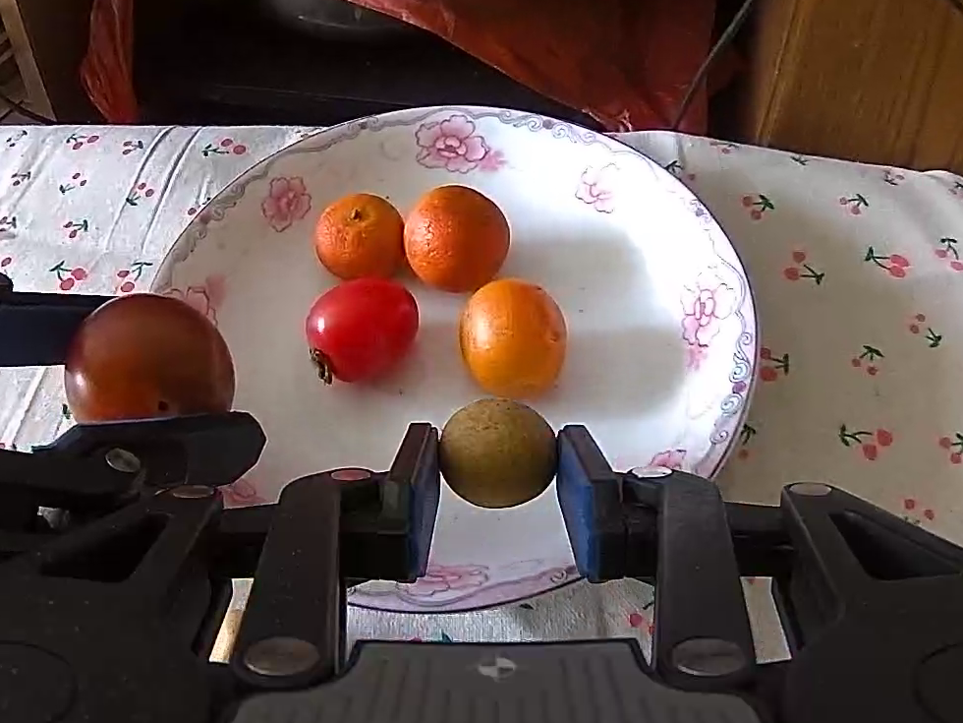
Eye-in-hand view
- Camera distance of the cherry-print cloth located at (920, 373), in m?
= 0.220
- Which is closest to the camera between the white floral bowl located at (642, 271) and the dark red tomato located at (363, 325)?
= dark red tomato
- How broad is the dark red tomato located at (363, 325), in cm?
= 3.3
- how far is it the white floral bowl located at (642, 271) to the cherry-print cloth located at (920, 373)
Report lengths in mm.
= 106
